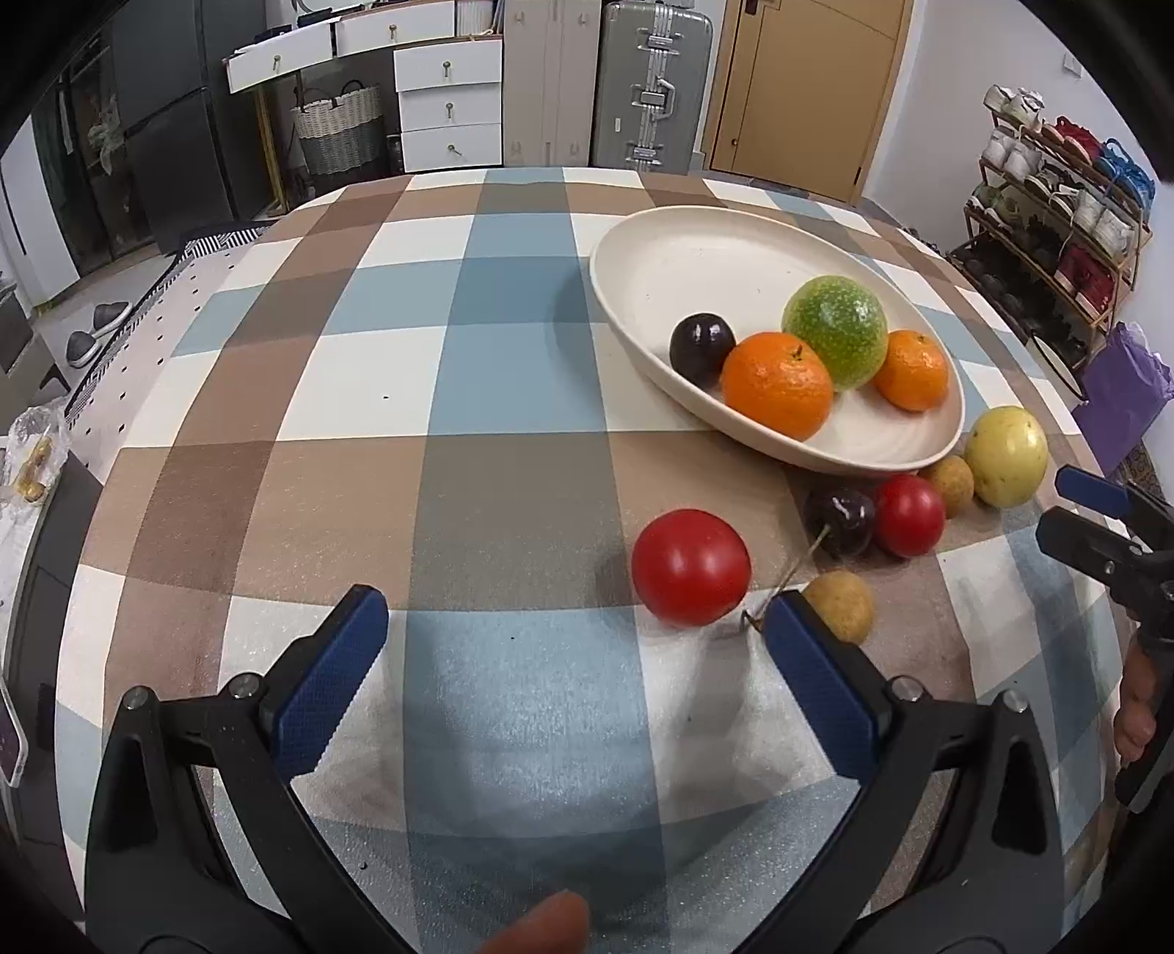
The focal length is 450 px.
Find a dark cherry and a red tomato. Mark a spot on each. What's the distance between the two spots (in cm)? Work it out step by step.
Dark cherry: at (841, 518), depth ~ 12.7 cm
Red tomato: at (690, 567), depth ~ 10.8 cm
Gap in the image plane ~ 5.8 cm
Depth gap = 12.7 - 10.8 = 1.9 cm
Total distance = sqrt(gap in the image plane**2 + depth gap**2) = sqrt(5.8**2 + 1.9**2) = 6.1 cm
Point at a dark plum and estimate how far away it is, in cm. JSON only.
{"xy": [701, 346], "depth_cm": 16.5}
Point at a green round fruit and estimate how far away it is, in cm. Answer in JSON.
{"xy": [837, 331], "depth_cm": 15.0}
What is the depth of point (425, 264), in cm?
23.4
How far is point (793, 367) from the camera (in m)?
0.140
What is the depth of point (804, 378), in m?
0.139
